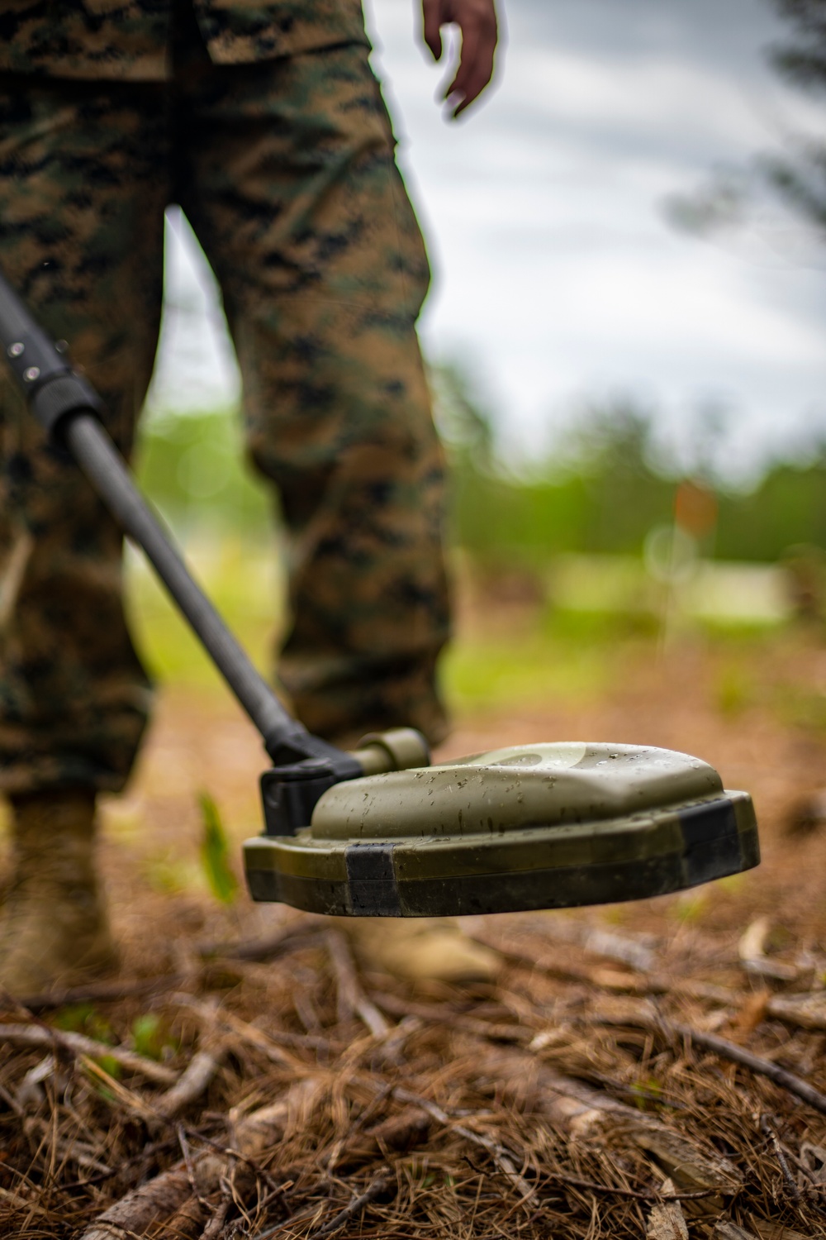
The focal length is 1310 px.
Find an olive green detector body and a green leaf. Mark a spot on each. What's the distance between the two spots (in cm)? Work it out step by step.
Olive green detector body: pixel (511, 835), depth ≈ 65.9 cm
Green leaf: pixel (215, 852), depth ≈ 101.0 cm
Difference in the image plane ≈ 21.4 cm
Depth difference = 101.0 − 65.9 = 35.1 cm
Distance = √(difference in the image plane² + depth difference²) = √(21.4² + 35.1²) = 41.1 cm
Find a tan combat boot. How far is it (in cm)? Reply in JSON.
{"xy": [420, 949], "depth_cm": 99.8}
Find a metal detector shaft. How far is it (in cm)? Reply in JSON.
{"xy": [176, 577], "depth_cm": 81.3}
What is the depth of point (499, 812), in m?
0.668
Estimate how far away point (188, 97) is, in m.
0.918
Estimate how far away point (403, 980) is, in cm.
99.6
